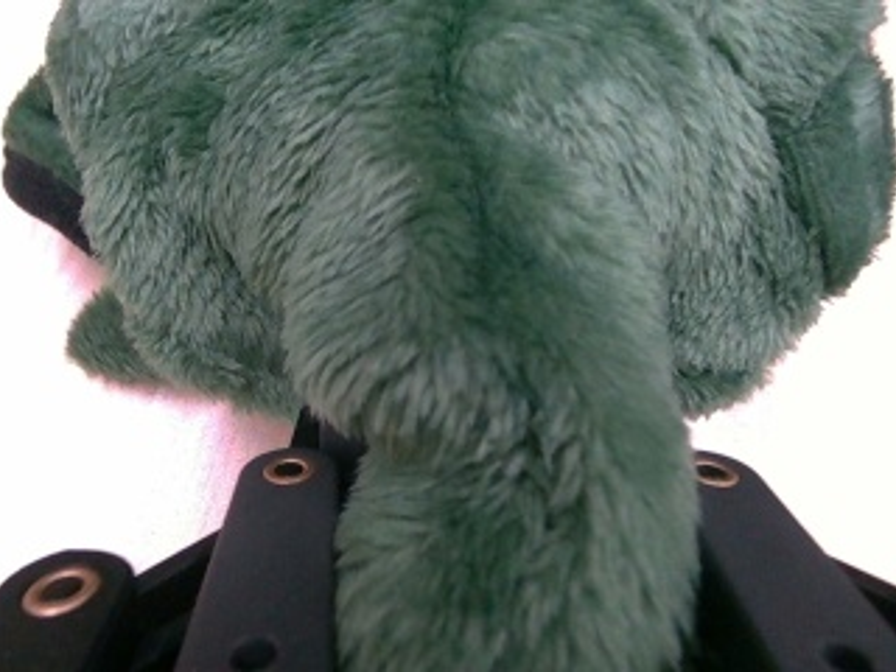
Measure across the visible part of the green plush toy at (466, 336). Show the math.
True size ≈ 13.9 cm
Opposite edges: (71, 336), (796, 336)
Size in the image = 796 - 71 = 725 px
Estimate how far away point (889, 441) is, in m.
0.16
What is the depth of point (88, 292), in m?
0.14
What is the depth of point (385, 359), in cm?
6.9
